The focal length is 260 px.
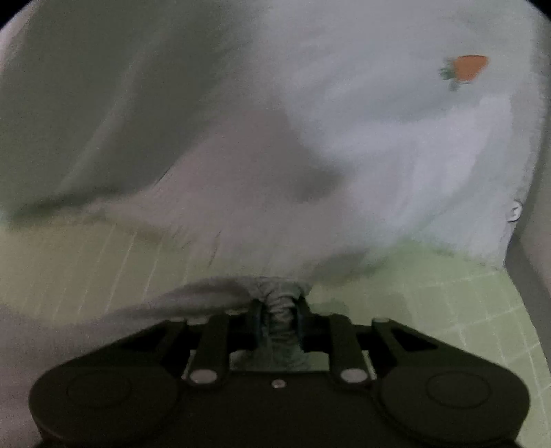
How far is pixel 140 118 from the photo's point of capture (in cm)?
22.8

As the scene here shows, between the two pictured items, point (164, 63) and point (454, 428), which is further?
point (164, 63)

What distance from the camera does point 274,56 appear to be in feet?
0.595

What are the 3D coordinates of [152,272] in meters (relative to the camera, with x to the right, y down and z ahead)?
(-0.129, 0.031, 0.232)

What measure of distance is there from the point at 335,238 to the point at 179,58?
0.227 metres

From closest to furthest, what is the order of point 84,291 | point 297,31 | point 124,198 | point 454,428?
point 454,428 → point 297,31 → point 84,291 → point 124,198

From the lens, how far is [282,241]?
227 millimetres

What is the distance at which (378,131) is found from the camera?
0.193 metres

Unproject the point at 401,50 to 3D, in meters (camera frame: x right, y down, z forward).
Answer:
(0.101, -0.161, 0.156)

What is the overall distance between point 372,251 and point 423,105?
142 millimetres

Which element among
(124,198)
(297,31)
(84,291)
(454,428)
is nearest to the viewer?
(454,428)

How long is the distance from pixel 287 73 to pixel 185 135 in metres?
0.123

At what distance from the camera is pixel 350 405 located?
0.046 m

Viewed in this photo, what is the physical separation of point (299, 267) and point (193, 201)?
135mm

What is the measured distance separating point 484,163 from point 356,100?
149 millimetres

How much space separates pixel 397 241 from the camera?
0.223 m

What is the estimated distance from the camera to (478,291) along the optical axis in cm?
20.1

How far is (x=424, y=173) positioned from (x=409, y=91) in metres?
0.076

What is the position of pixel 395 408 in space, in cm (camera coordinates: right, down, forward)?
(2.4, 3.5, 4.2)

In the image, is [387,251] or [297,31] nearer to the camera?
[297,31]

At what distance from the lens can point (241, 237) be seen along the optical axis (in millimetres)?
241

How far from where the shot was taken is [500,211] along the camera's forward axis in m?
0.209

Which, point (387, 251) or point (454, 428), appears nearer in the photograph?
point (454, 428)
